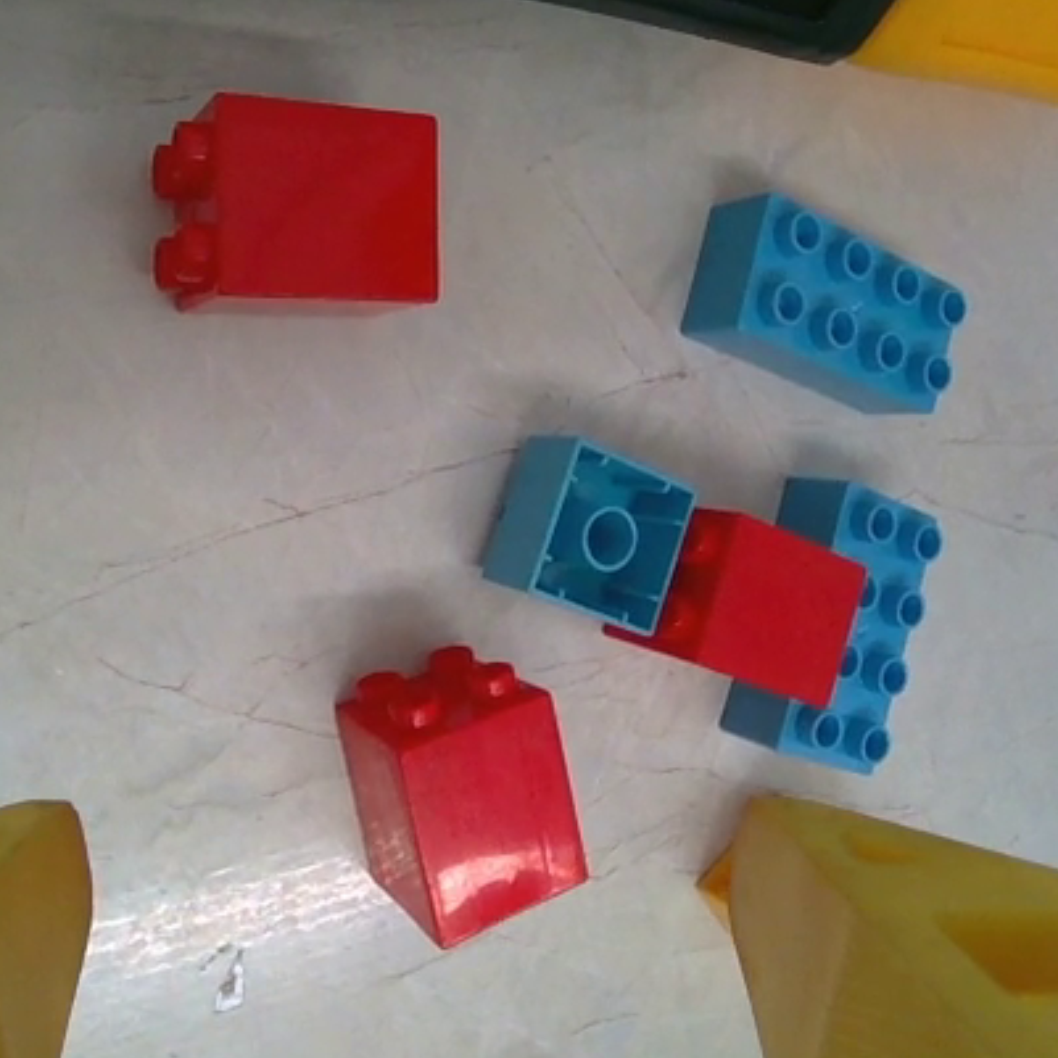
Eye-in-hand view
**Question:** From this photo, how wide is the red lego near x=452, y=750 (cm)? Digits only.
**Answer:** 4.1

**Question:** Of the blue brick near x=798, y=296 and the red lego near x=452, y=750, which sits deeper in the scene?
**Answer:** blue brick

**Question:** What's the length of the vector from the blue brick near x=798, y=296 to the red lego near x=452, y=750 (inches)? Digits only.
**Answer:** 4.8

